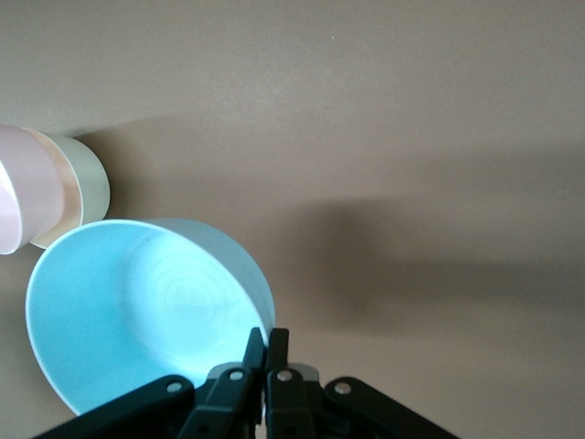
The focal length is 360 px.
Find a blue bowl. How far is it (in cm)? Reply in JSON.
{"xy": [134, 302], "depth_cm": 19.3}
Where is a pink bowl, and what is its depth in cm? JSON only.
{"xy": [31, 187], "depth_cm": 26.8}
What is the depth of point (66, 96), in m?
0.356
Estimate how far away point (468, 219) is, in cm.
26.7
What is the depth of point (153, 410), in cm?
10.0
